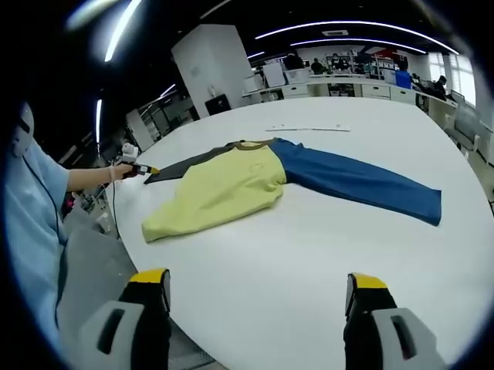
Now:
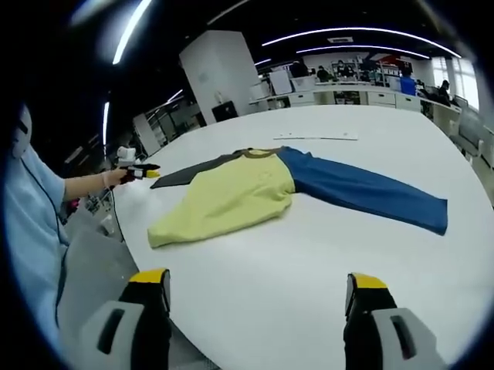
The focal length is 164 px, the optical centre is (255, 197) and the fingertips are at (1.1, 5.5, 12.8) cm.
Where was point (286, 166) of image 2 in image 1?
[278, 157]
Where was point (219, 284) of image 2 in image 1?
[214, 275]
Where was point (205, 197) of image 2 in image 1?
[198, 190]
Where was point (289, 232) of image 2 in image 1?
[281, 223]
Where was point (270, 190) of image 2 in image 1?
[262, 181]
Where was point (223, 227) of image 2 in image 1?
[216, 218]
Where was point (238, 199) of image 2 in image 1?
[230, 191]
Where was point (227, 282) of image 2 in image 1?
[221, 274]
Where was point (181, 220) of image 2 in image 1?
[175, 214]
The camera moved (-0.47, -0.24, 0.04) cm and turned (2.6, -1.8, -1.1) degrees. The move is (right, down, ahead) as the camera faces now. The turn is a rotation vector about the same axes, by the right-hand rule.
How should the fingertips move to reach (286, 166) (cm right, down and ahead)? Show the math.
In image 1: (278, 157)
Lens distortion: small
With the camera's turn undone = (278, 157) rotated by (-2.6, 1.8, 1.1) degrees = (284, 165)
Shift in x = 284 − 286 = -2 px, too small to triangulate
Estimated depth ≈ 33.6 cm
Right of the camera ≈ 6.7 cm
Down from the camera ≈ -6.6 cm
From the fingertips = (right, down, depth) − fingertips = (6.7, -6.6, 33.6) − (1.1, 5.5, 12.8) = (5.6, -12.1, 20.8) cm
Would the fingertips close on that exact spot? no
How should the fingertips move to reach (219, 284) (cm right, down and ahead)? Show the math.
In image 1: (214, 275)
Lens distortion: too large to triangulate
Estimated depth ≈ 19.2 cm
Right of the camera ≈ -4.7 cm
Down from the camera ≈ 11.5 cm
From the fingertips = (right, down, depth) − fingertips = (-4.7, 11.5, 19.2) − (1.1, 5.5, 12.8) = (-5.8, 6.0, 6.4) cm
Would the fingertips close on that exact spot? no
